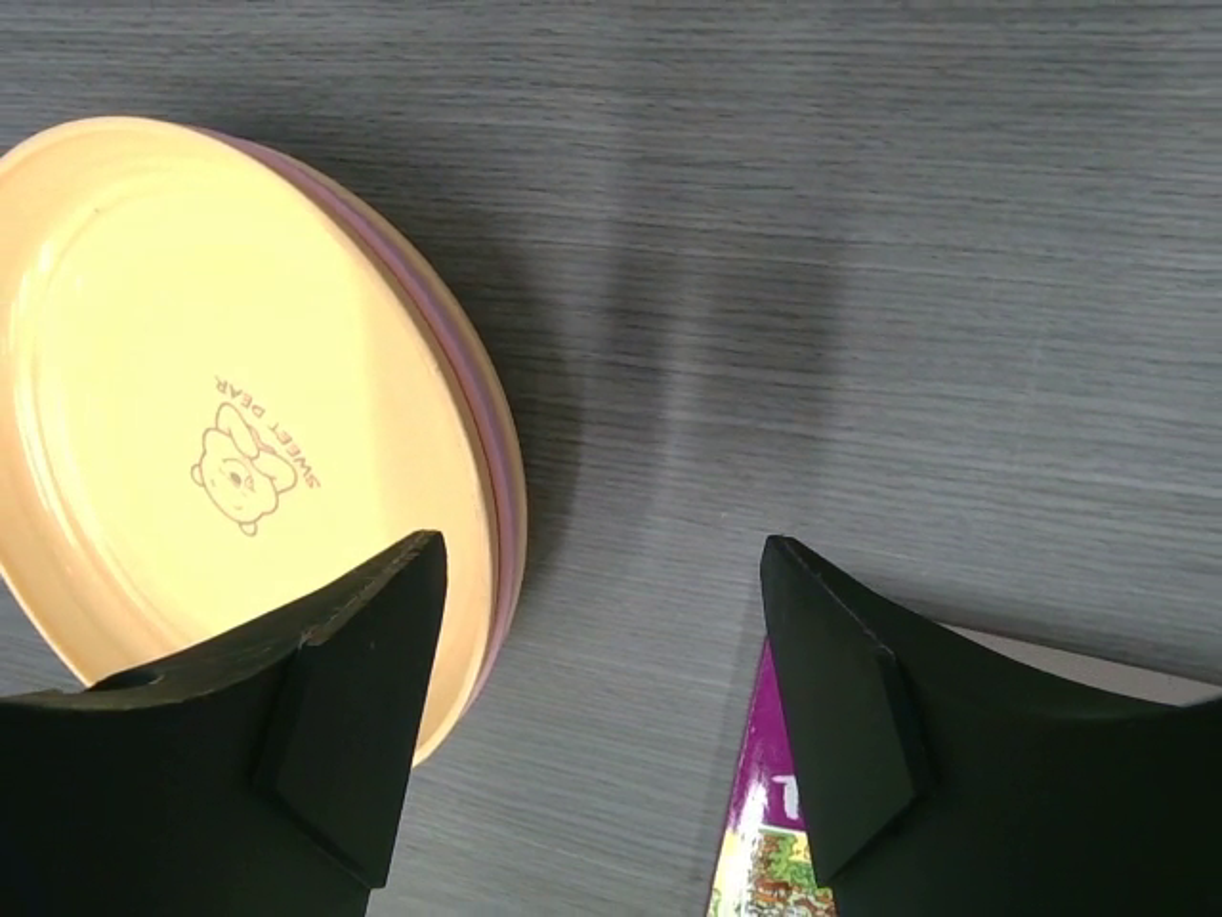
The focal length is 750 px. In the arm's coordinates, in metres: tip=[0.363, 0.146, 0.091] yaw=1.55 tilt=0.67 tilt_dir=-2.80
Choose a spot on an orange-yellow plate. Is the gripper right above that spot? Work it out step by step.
Orange-yellow plate: at (230, 421)
Where the gripper would land: (672, 460)
Error right in the picture ~ -0.135 m
Error up in the picture ~ 0.007 m
Picture right, in the arm's axes = (cos(yaw), sin(yaw)) = (cos(1.55), sin(1.55)) = (0.021, 1.000)
Picture up, in the arm's axes = (-sin(yaw), cos(yaw)) = (-1.000, 0.021)
Move = error right * picture right + error up * picture up = -0.135 * (0.021, 1.000) + 0.007 * (-1.000, 0.021) = (-0.010, -0.135) m
Target = tip + move = (0.363, 0.146) + (-0.010, -0.135) = (0.353, 0.011) m
Length of the move = sqrt((-0.010)**2 + (-0.135)**2) = 0.135 m
Lined up (within 0.02 m)? 0.135 >= 0.02, so no
